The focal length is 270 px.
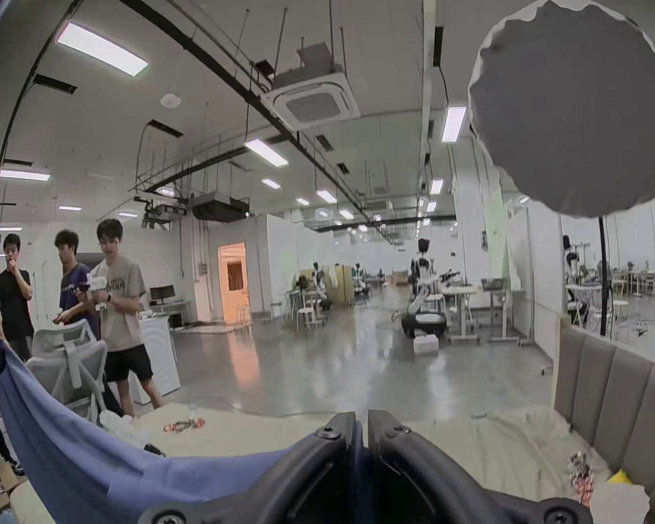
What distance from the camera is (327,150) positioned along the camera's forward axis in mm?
7739

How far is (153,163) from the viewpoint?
6.941 m

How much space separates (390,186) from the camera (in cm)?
780.4

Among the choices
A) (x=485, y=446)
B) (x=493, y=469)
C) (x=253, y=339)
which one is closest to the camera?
(x=493, y=469)

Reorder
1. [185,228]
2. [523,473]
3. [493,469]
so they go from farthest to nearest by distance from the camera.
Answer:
[185,228], [493,469], [523,473]

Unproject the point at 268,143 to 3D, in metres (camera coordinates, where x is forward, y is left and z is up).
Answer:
(4.411, 1.084, 2.082)

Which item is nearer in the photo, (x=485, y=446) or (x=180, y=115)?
(x=485, y=446)

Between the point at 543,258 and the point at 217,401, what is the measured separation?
12.383ft

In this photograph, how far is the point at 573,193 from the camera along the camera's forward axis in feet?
2.274

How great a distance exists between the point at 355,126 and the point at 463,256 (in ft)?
14.375

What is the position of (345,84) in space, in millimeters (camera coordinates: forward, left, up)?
(2734, -136, 2097)

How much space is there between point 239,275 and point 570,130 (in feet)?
25.893

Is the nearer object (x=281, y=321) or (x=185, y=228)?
(x=281, y=321)

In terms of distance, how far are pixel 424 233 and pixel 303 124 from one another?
4642 mm

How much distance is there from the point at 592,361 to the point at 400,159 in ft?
26.824

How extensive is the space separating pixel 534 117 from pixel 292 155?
6908 mm

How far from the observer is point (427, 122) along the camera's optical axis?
15.966ft

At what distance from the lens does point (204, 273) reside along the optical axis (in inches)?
302.32

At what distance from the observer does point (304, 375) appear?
114.02 inches

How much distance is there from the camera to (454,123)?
3669 mm

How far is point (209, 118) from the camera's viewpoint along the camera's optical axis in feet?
18.429

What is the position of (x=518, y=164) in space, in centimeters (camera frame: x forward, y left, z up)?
(79.2, -69.8, 40.1)

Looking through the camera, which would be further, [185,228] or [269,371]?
[185,228]
